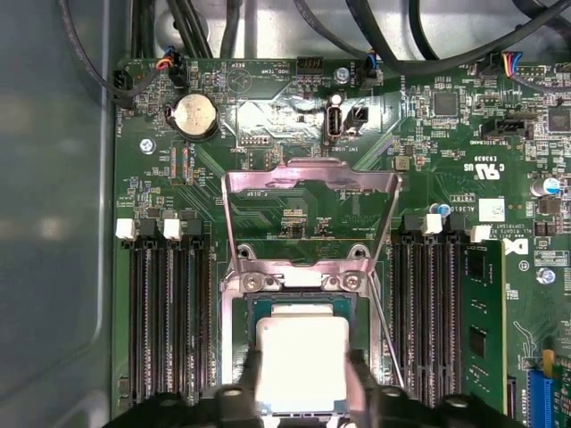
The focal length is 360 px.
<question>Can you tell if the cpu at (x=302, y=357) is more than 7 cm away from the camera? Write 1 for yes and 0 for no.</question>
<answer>1</answer>
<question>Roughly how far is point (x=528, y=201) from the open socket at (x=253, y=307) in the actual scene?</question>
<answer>The estimated distance from the open socket at (x=253, y=307) to point (x=528, y=201) is 14.5 cm.</answer>
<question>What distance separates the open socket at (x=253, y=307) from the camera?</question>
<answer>The image puts the open socket at (x=253, y=307) at a depth of 16.5 cm.</answer>
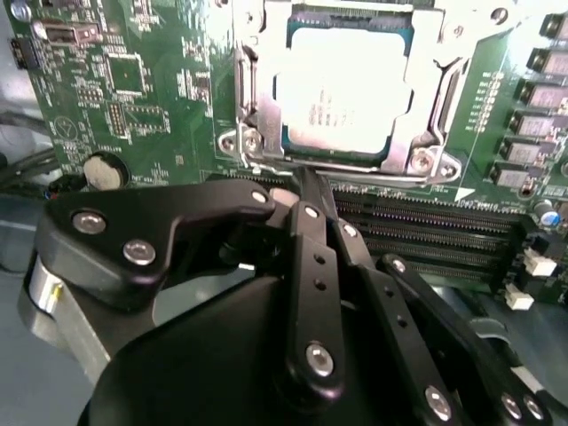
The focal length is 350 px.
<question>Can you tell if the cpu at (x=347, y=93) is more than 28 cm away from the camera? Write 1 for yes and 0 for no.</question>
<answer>0</answer>
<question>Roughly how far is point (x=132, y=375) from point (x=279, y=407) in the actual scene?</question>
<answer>The estimated distance from point (x=279, y=407) to point (x=132, y=375) is 2.5 cm.</answer>
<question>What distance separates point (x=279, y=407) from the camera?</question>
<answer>The image puts point (x=279, y=407) at a depth of 6.1 cm.</answer>
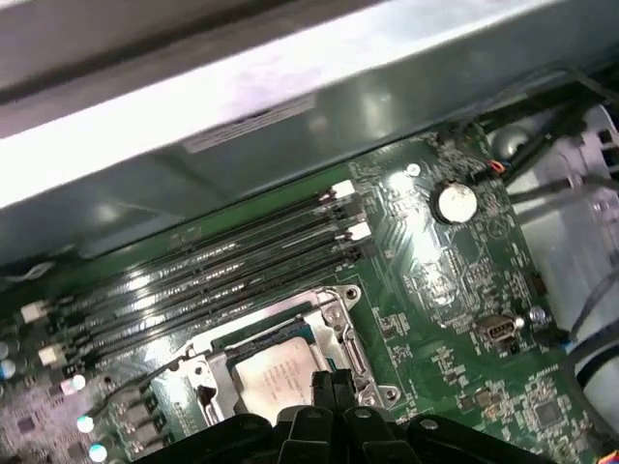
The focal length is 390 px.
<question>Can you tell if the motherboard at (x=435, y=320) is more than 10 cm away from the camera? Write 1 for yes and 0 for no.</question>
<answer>1</answer>
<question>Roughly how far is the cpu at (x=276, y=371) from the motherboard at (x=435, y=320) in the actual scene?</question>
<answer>The estimated distance from the motherboard at (x=435, y=320) to the cpu at (x=276, y=371) is 8.5 cm.</answer>
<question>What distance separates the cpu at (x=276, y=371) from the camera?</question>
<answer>The image puts the cpu at (x=276, y=371) at a depth of 18.4 cm.</answer>
